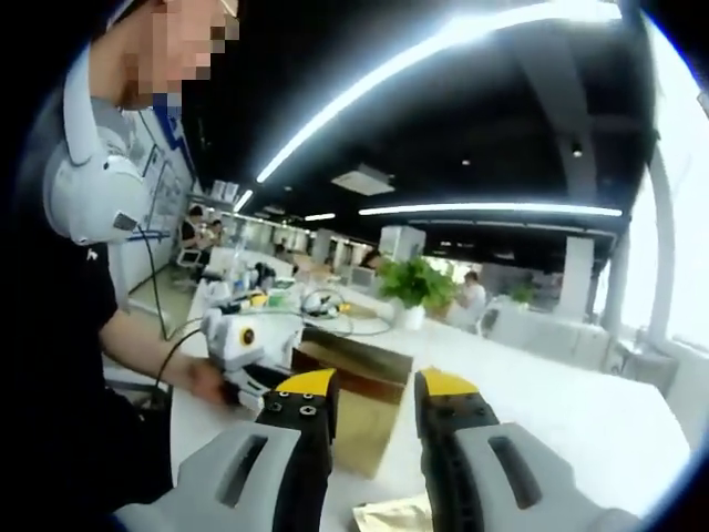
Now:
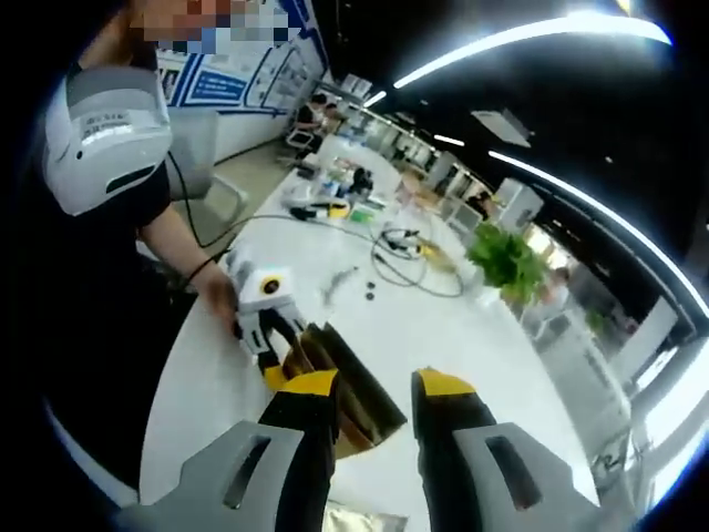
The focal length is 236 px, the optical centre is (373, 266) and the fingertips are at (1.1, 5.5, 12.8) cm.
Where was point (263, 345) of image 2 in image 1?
[262, 388]
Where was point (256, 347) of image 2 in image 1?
[257, 391]
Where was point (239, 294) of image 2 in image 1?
[223, 352]
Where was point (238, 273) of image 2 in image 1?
[215, 337]
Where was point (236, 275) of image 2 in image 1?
[213, 340]
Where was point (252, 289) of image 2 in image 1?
[233, 343]
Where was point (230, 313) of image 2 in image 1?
[218, 378]
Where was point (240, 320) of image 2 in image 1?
[232, 378]
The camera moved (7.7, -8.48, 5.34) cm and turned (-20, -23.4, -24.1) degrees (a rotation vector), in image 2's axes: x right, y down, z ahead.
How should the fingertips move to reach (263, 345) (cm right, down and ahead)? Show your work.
In image 1: (262, 388)
Lens distortion: too large to triangulate
Depth ≈ 24.5 cm
Right of the camera ≈ -13.0 cm
Down from the camera ≈ 9.3 cm
Offset = (right, down, depth) - fingertips = (-13.0, 9.3, 24.5) - (1.1, 5.5, 12.8) = (-14.1, 3.8, 11.7) cm
Between the fingers? no
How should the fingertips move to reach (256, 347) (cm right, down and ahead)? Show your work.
In image 1: (257, 391)
Lens distortion: too large to triangulate
Depth ≈ 23.9 cm
Right of the camera ≈ -13.6 cm
Down from the camera ≈ 9.5 cm
Offset = (right, down, depth) - fingertips = (-13.6, 9.5, 23.9) - (1.1, 5.5, 12.8) = (-14.7, 4.0, 11.1) cm
Between the fingers? no
